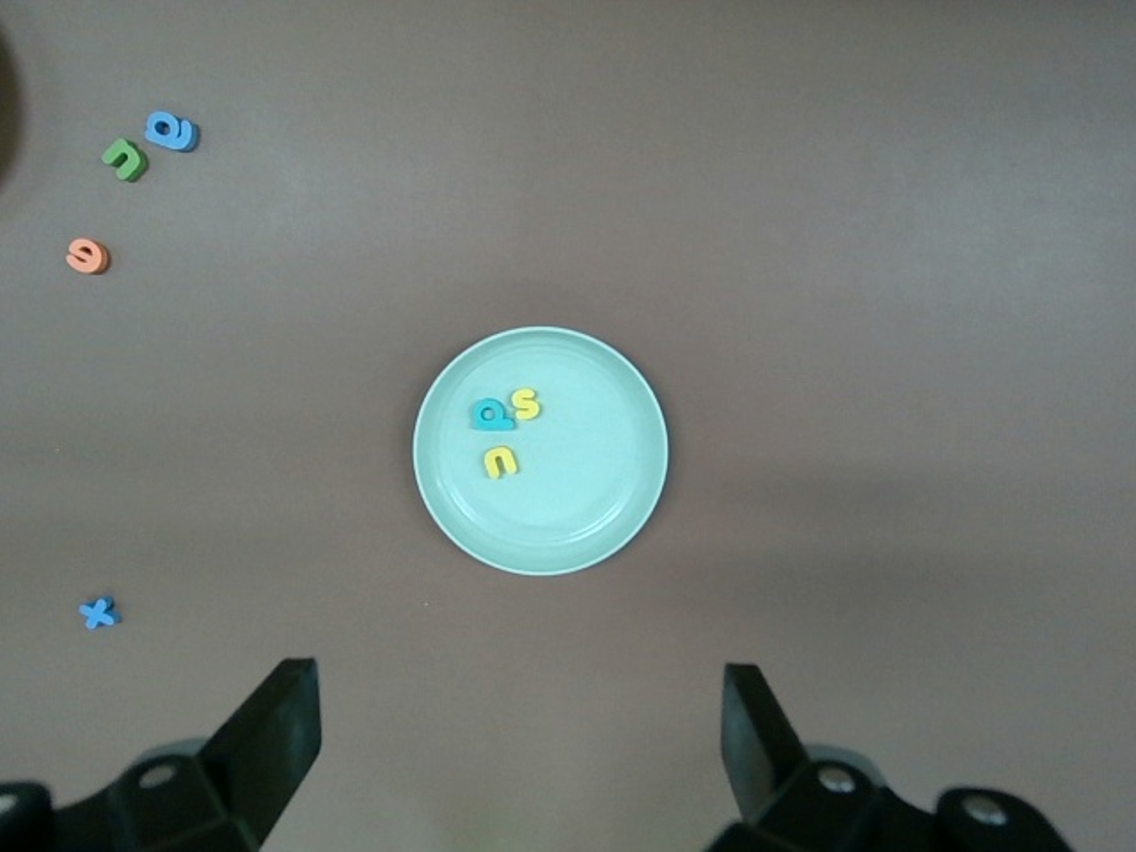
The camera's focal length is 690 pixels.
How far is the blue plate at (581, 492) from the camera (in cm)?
53.9
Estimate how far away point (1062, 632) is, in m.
0.590
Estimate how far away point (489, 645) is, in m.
0.592
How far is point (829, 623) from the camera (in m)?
0.588
